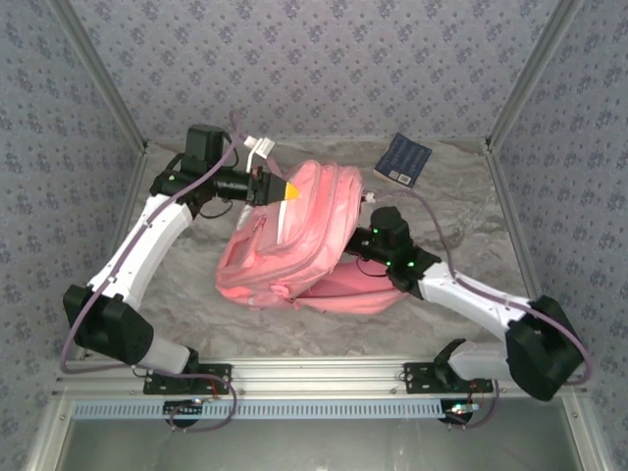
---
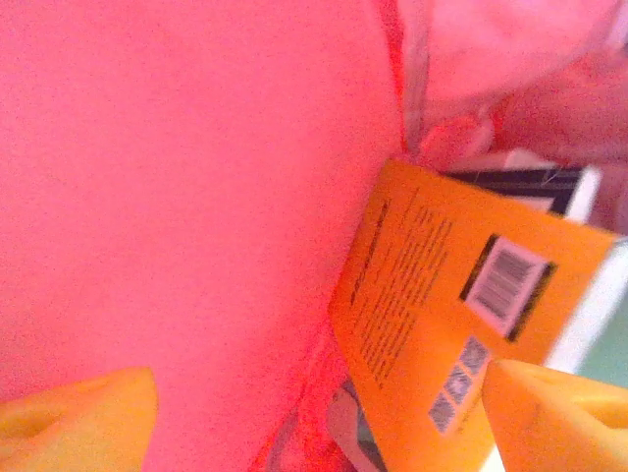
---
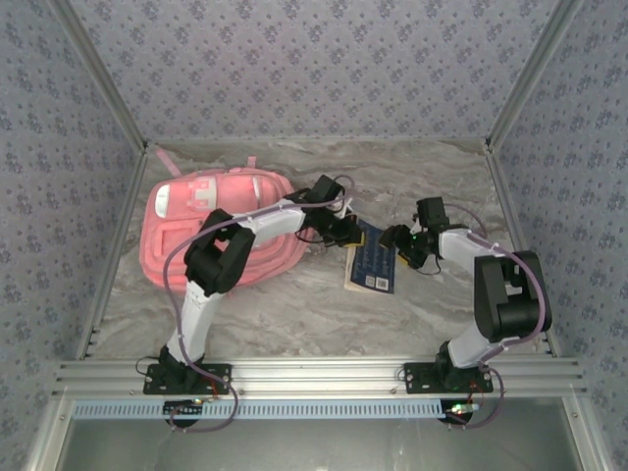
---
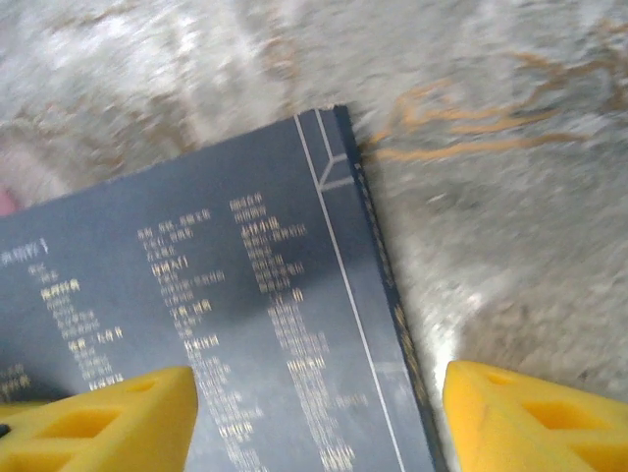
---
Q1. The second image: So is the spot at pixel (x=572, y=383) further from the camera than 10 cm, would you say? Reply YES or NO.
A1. NO

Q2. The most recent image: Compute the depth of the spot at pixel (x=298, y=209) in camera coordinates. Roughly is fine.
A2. approx. 10 cm

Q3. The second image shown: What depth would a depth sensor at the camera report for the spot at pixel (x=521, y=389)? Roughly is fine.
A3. approx. 7 cm

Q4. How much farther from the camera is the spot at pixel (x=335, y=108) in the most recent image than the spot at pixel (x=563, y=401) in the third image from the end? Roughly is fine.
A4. 2 cm

